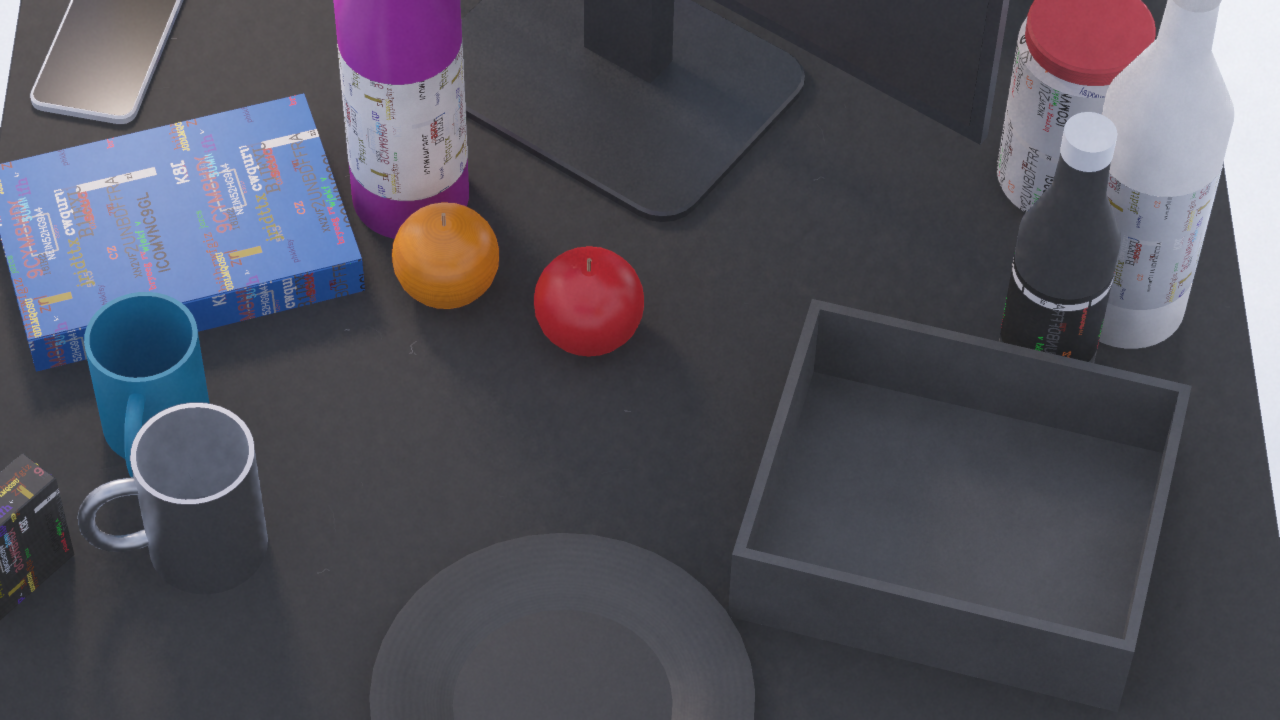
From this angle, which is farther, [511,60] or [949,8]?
[511,60]

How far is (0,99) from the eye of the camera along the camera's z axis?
290.1 cm

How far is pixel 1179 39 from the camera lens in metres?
1.757

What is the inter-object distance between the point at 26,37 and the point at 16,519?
44.9cm

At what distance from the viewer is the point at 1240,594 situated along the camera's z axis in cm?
184.5

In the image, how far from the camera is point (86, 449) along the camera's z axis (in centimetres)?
189.4

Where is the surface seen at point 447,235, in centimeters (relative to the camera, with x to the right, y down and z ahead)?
(-11.9, -7.7, 192.0)

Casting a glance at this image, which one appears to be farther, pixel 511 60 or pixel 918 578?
pixel 511 60

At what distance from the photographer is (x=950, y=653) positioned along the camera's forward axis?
5.890 feet

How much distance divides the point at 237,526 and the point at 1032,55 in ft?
1.855

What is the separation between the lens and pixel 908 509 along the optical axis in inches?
73.76

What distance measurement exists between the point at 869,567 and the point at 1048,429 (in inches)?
6.03

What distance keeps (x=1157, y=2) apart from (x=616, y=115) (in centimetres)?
38.8

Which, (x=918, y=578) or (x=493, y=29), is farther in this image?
(x=493, y=29)

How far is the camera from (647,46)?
2037mm

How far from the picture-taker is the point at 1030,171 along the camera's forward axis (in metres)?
1.977

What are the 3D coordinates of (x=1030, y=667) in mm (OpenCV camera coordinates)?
(224, 177, 1784)

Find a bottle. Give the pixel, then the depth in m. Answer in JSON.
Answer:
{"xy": [1067, 250], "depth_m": 1.802}
